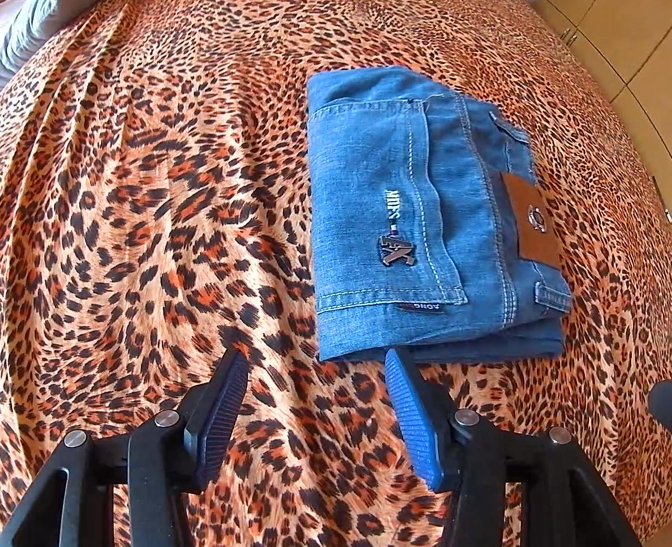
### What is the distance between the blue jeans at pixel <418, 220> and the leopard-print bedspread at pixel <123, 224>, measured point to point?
approx 197 mm

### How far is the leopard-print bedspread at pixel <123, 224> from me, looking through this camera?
Roughly 194 mm.

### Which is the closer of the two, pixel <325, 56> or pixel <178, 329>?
Pixel <178, 329>, I think.

